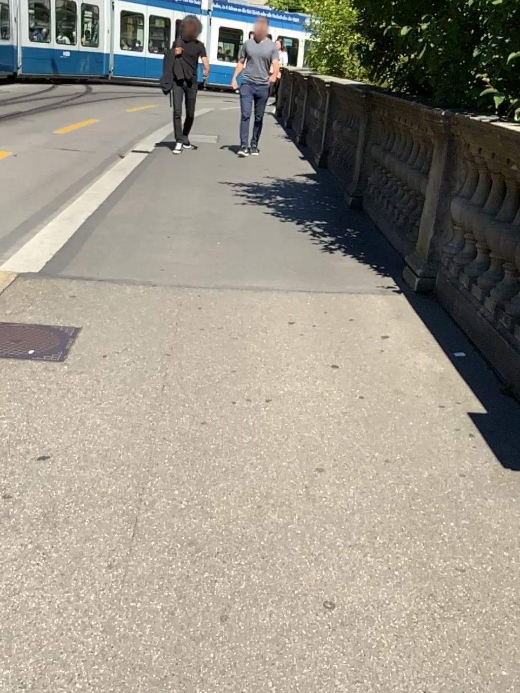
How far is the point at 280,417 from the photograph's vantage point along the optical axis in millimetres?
3356

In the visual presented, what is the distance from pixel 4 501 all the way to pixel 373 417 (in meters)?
1.49

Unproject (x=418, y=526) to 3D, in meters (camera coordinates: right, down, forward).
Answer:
(0.49, 0.55, 2.64)

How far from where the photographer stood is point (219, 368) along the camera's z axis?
3780 mm

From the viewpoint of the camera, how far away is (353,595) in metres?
2.27

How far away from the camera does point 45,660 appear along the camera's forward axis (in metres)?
1.93

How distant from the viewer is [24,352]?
3.82m

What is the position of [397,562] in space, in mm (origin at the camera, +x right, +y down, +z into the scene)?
(393, 617, 2435)

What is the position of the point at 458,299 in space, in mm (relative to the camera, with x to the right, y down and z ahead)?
(1078, -252, 4744)

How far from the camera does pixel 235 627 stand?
210 cm

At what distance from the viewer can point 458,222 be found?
4.89m

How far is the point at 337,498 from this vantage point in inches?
109

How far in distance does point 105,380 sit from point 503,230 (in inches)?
82.2

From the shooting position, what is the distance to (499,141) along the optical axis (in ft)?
13.6
